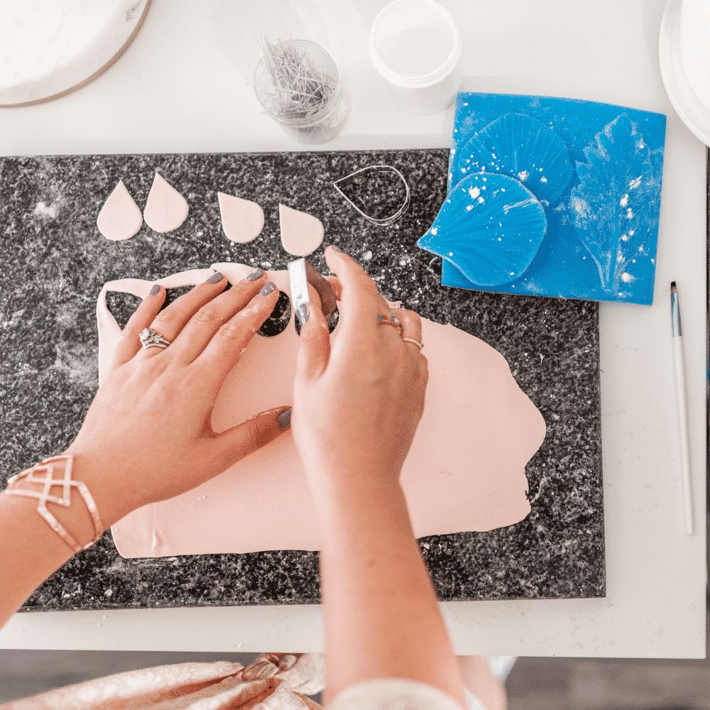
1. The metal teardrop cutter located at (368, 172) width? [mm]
~41 mm
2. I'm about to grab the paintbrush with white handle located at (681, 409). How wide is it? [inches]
~0.2 in
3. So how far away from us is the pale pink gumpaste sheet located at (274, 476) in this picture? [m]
~0.679 m
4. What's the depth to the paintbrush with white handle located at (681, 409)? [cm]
~67.2 cm
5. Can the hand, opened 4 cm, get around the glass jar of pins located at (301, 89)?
no
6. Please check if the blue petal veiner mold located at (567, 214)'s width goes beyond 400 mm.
no
